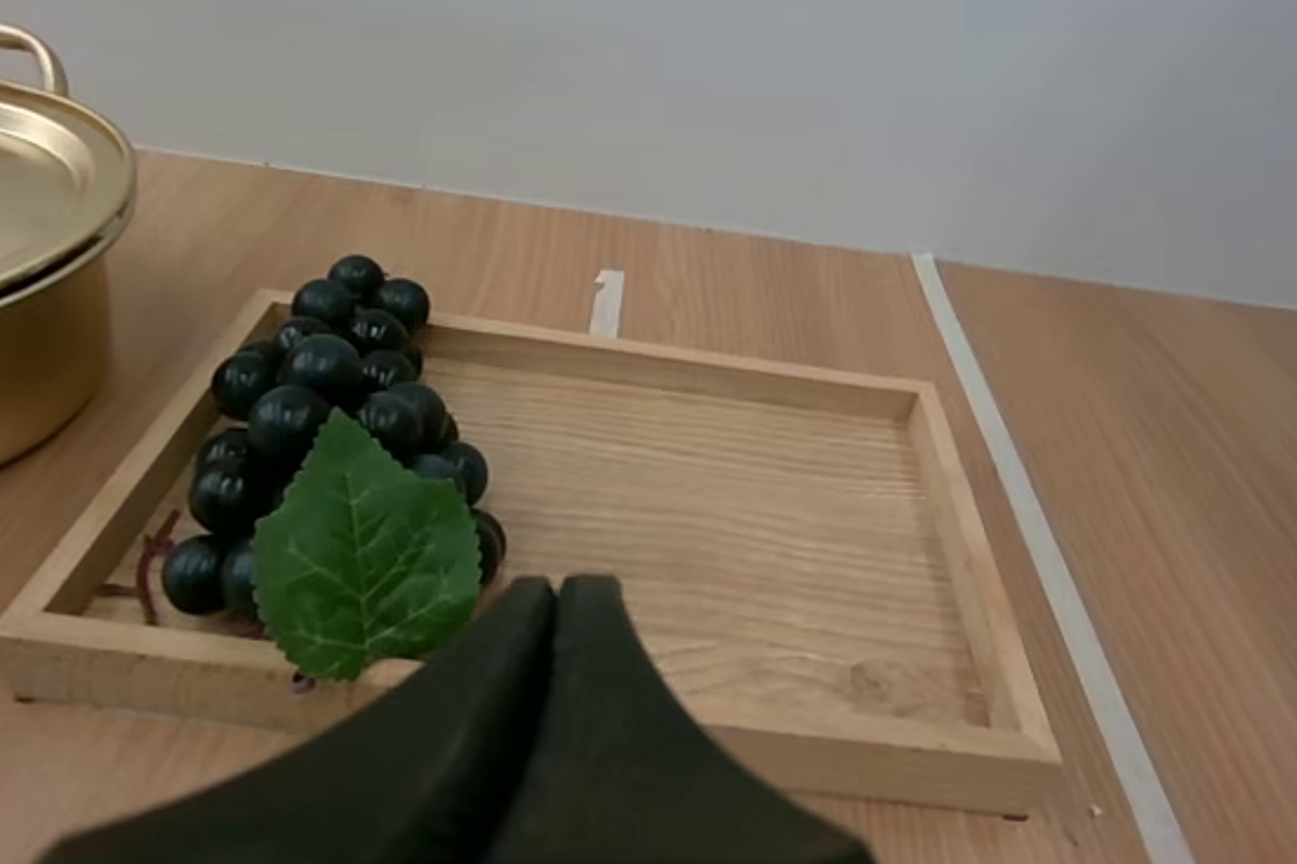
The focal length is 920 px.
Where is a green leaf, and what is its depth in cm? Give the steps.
Position in the image: (368, 545)
Edges: (298, 669), (425, 479)
Span in the image = √((425 − 298)² + (669 − 479)²) = 229 px
True span ≈ 5.1 cm
Depth = focal length × true span / span in the image = 920 × 5.1 / 229 = 20.5 cm
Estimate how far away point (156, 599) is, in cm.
24.4
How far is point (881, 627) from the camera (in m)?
0.273
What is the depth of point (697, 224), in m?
0.488
